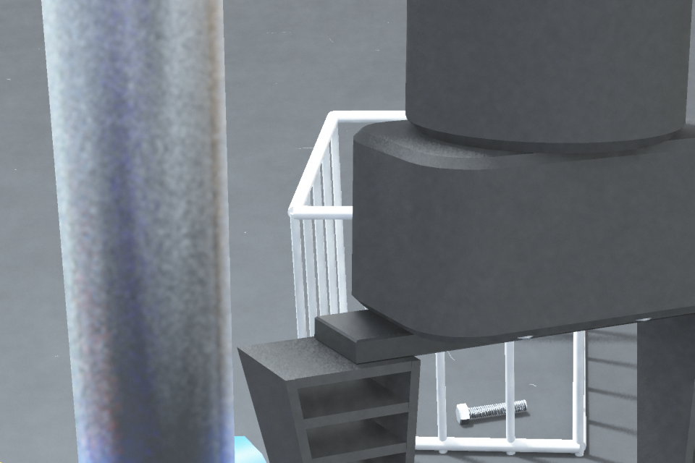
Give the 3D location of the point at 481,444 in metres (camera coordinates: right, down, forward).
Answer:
(0.089, 0.142, 1.145)

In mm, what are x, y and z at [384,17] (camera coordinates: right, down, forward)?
(47, -270, 2167)

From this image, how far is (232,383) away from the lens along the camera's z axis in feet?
2.263

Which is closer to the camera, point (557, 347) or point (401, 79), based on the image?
point (557, 347)

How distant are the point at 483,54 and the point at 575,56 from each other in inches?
0.80

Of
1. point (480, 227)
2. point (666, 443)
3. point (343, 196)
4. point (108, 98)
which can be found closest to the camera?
point (480, 227)

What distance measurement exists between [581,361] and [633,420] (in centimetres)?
9.4

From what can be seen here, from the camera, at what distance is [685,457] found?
0.450 metres

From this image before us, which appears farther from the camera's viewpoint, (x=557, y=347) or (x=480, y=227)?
(x=557, y=347)

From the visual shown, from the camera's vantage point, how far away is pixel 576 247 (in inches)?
15.68

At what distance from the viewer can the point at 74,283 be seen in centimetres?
65.0

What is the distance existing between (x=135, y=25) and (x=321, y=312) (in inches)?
25.90

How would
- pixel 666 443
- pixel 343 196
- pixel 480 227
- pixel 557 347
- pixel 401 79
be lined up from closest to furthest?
pixel 480 227 < pixel 666 443 < pixel 557 347 < pixel 343 196 < pixel 401 79

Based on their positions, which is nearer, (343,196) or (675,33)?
(675,33)

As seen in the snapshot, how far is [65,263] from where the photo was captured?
65.4 centimetres

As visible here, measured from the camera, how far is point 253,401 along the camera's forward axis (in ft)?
1.354

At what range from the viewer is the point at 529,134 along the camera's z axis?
1.268 ft

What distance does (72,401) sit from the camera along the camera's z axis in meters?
1.247

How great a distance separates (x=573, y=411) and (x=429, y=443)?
0.107 m

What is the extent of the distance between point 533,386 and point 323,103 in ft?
2.264

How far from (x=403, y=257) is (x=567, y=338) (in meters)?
0.923

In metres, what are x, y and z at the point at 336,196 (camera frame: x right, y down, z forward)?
(-0.008, -0.026, 1.296)

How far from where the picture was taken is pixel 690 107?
1789mm
